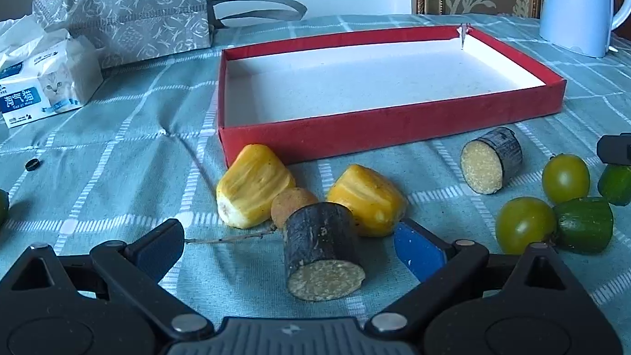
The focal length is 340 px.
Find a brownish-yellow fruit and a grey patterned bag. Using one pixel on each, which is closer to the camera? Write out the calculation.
Brownish-yellow fruit: pixel (289, 200), depth: about 17.2 cm
Grey patterned bag: pixel (138, 18), depth: about 44.0 cm
Depths: 17.2 < 44.0
Closer: brownish-yellow fruit
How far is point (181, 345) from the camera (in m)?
0.051
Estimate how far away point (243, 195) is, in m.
0.182
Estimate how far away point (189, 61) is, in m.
0.444
